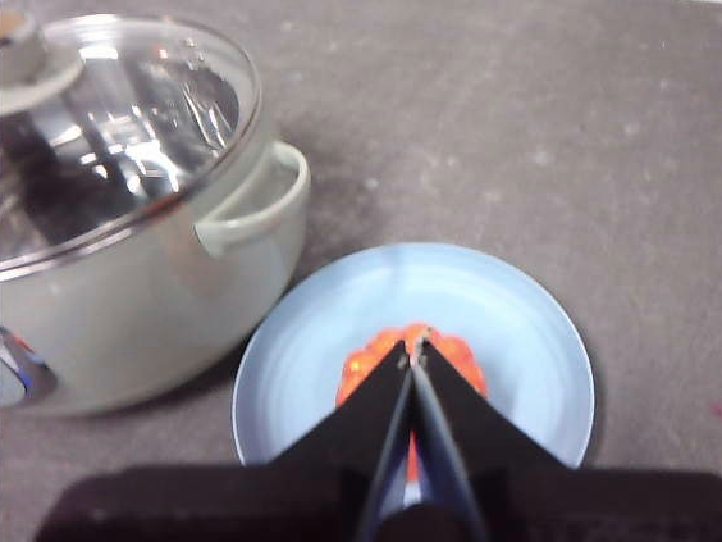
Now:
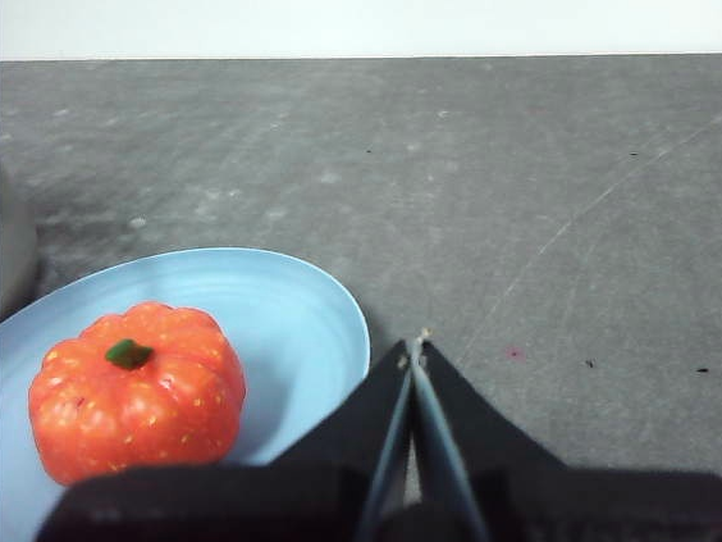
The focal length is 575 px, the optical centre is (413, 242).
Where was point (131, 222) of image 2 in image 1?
[365, 182]
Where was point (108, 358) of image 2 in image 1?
hidden
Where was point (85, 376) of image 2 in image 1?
hidden
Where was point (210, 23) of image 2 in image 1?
out of view
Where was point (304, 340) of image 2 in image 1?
[524, 352]
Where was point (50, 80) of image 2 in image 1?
out of view
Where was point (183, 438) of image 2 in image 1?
hidden
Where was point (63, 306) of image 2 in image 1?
[330, 279]
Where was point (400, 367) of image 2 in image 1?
on the gripper
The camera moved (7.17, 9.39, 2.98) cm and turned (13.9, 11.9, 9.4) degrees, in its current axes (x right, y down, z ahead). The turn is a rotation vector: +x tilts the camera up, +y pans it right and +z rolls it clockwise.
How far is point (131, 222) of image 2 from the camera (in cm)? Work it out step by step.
Match in image 1: (365, 182)
Lens distortion: small
With the camera's turn undone = (365, 182) rotated by (-13.9, -11.9, -9.4) degrees = (242, 342)
Disparity in y = 342 − 222 = 120 px
Pixels from centre = 342 − 242 = 100 px
Depth = (focal length × move down − pixels from centre × move ahead) ÷ disparity = (575 × 9.39 − 100 × 2.98) ÷ 120 = (5399.25 − 298) ÷ 120 = 5101.25 ÷ 120 = 42.5 cm
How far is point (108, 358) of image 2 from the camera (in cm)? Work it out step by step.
Match in image 1: hidden, so can't triangulate
Estimated depth ≈ 21.3 cm
